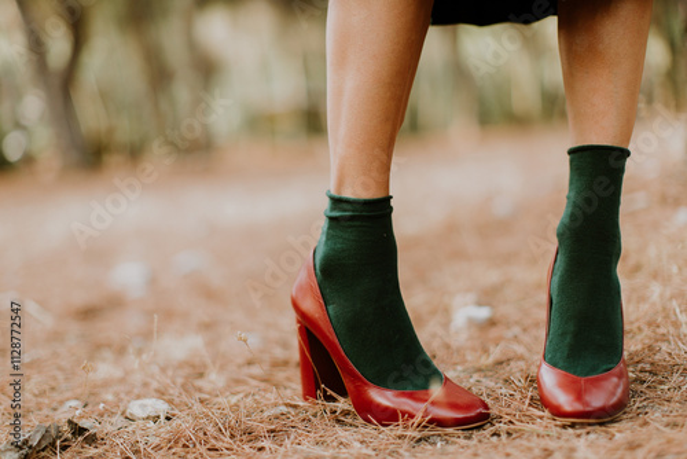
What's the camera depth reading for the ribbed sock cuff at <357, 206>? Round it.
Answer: Approximately 0.87 m.
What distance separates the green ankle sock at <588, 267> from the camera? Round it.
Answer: Approximately 0.90 m.
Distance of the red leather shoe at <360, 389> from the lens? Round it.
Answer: Approximately 0.87 m.
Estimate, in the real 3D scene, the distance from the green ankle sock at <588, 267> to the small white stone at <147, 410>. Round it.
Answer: Approximately 0.52 m.
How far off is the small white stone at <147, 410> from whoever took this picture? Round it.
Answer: Approximately 0.93 m.
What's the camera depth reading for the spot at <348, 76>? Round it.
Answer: Approximately 0.87 m.
